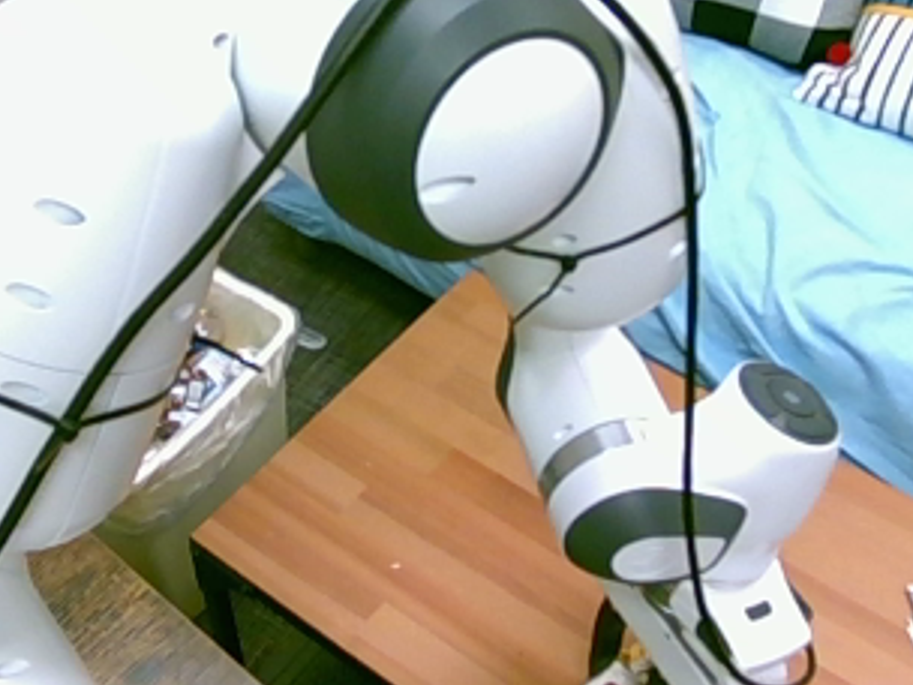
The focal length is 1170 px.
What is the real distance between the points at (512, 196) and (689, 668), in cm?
55.8
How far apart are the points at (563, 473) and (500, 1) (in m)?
0.412
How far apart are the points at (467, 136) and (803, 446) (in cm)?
42.3
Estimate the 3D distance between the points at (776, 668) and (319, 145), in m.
0.564
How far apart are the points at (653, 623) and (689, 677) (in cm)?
4.5
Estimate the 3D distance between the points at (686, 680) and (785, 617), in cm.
9.2
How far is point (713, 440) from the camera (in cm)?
68.1
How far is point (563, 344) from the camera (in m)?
0.734
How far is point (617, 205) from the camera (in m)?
0.475
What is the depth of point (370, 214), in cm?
36.0
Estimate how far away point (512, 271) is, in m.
0.531
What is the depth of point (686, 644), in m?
0.810
